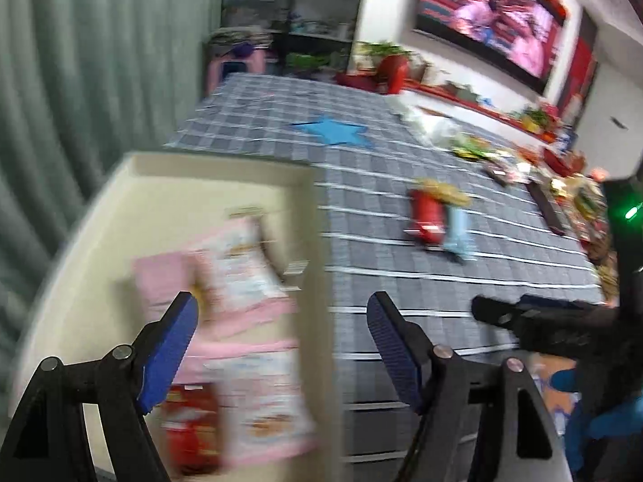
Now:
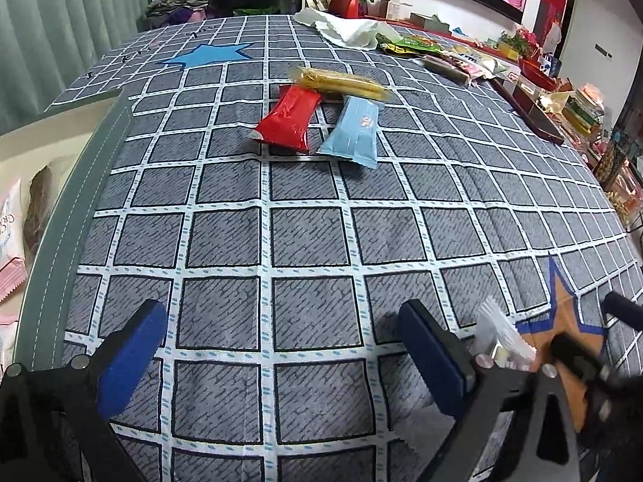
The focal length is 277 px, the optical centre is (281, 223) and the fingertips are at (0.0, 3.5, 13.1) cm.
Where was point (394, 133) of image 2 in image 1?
[475, 234]
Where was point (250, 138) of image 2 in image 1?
[409, 231]
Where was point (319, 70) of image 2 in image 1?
[436, 184]
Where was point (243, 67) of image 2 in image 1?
[371, 158]
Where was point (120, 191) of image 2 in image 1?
[334, 253]
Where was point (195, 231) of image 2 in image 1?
[397, 288]
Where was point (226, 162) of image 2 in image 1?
[396, 244]
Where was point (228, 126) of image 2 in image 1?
[385, 215]
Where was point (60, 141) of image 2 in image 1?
[234, 182]
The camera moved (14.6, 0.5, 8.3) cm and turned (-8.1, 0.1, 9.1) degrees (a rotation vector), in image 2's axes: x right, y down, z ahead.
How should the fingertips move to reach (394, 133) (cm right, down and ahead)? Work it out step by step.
In image 1: (475, 234)
Lens distortion: too large to triangulate
Depth by eye ~ 19.0 cm
Right of the camera ~ 8.6 cm
Down from the camera ~ -6.8 cm
Offset = (right, down, depth) - fingertips = (8.6, -6.8, 19.0) - (0.0, 3.5, 13.1) = (8.6, -10.3, 5.9) cm
Would closing now pinch that exact spot? no
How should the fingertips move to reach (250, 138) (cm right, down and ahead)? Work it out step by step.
In image 1: (409, 231)
Lens distortion: too large to triangulate
Depth by eye ~ 16.5 cm
Right of the camera ~ -2.0 cm
Down from the camera ~ -5.3 cm
Offset = (right, down, depth) - fingertips = (-2.0, -5.3, 16.5) - (0.0, 3.5, 13.1) = (-2.0, -8.8, 3.4) cm
Would closing now pinch that exact spot? no
